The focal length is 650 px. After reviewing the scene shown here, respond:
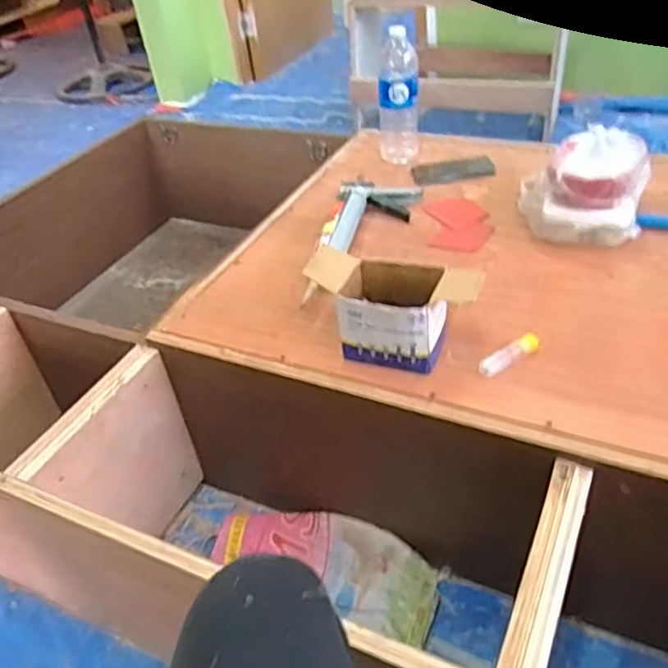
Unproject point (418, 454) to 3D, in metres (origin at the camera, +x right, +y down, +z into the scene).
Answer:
(0.126, 0.180, 0.964)

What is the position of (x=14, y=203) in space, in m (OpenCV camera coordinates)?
(-0.699, -0.286, 1.410)

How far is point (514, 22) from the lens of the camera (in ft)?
6.764

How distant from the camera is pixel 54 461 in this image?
0.824m

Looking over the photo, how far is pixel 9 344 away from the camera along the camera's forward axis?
1089 mm

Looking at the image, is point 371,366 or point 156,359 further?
point 156,359

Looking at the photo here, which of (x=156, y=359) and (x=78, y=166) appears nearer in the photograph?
(x=156, y=359)

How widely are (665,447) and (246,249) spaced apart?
709mm

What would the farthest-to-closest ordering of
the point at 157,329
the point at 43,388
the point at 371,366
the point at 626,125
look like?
the point at 626,125
the point at 43,388
the point at 157,329
the point at 371,366

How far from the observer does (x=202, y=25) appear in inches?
96.90

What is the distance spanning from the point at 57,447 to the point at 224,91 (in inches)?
83.67

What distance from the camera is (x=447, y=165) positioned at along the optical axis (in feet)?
4.140

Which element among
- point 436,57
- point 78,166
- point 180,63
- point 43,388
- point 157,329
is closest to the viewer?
point 157,329

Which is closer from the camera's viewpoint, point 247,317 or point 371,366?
point 371,366

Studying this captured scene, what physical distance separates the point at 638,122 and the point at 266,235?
4.838 ft

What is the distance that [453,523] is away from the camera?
38.08 inches

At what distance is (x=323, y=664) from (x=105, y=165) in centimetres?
138.6

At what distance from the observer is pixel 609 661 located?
33.50 inches

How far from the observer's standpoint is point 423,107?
2310mm

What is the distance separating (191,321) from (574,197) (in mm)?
603

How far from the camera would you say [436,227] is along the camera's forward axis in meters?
1.107

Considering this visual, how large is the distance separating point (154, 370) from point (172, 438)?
0.469 ft

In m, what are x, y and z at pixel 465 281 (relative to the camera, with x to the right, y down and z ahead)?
(0.161, -0.065, 0.787)
